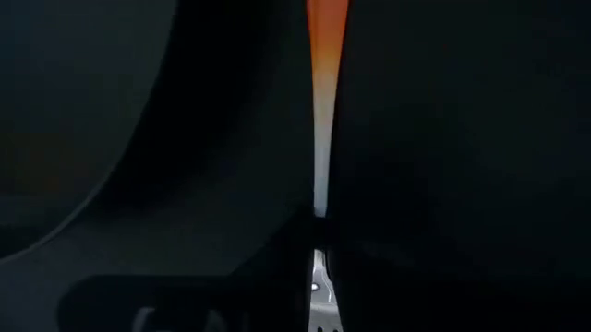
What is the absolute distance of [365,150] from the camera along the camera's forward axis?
0.360 ft

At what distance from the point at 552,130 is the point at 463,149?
0.027 m

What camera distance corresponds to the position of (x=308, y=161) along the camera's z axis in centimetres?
11.4

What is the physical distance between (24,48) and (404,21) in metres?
0.170

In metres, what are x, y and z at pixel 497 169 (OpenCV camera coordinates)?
(0.068, 0.000, 0.101)

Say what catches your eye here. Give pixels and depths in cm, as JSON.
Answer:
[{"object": "orange handle", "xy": [323, 38], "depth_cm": 10.8}]

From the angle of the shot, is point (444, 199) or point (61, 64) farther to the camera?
point (61, 64)

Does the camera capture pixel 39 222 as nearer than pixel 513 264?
No

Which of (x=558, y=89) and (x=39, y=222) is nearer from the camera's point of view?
(x=558, y=89)

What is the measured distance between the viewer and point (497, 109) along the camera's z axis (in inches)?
3.89

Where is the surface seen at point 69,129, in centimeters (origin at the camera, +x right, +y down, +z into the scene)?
(-10.9, -1.9, 14.1)

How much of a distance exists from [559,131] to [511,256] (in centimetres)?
4.4

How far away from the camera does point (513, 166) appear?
9.9 centimetres

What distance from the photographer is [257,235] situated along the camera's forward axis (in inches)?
4.84

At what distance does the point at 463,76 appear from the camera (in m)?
0.100

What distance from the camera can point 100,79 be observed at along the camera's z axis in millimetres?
135

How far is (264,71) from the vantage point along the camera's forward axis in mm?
114
